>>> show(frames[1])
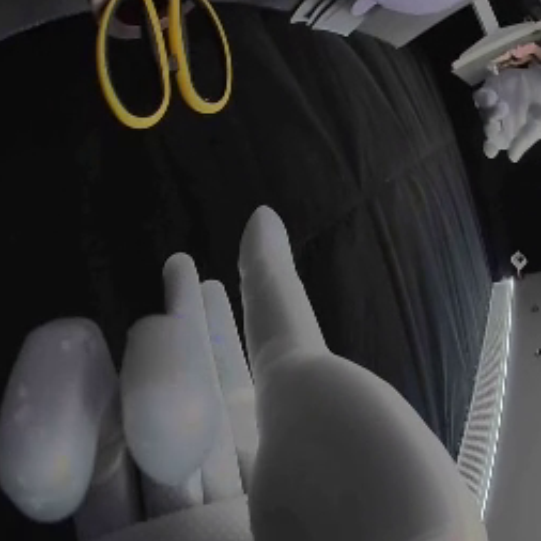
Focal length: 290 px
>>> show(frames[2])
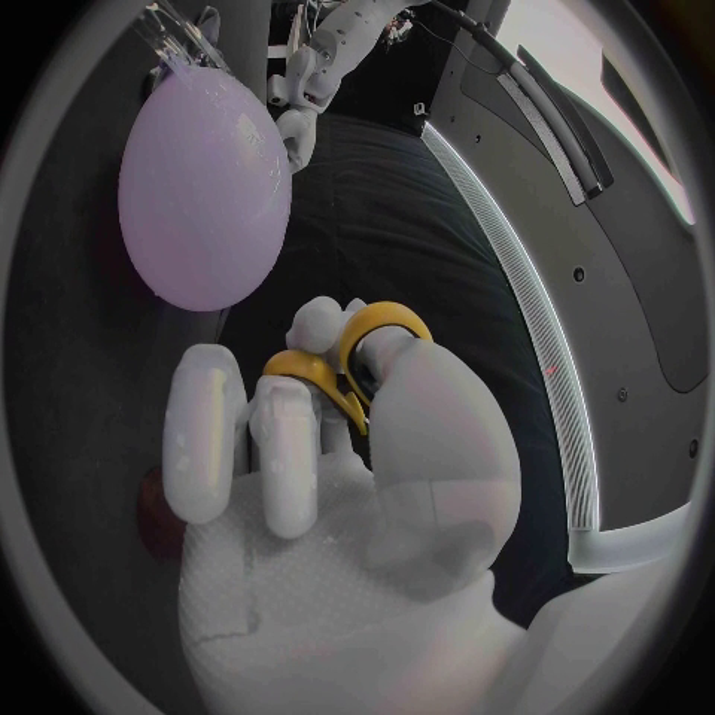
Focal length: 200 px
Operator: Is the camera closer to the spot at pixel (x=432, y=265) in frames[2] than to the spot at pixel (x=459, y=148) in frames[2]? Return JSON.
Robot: {"estimate": true}
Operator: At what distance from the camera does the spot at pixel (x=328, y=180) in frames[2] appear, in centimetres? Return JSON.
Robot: {"estimate_cm": 109.2}
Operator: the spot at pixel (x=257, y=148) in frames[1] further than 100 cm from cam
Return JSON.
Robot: {"estimate": false}
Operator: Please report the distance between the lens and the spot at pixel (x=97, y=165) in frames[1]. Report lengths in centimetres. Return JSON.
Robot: {"estimate_cm": 48.2}
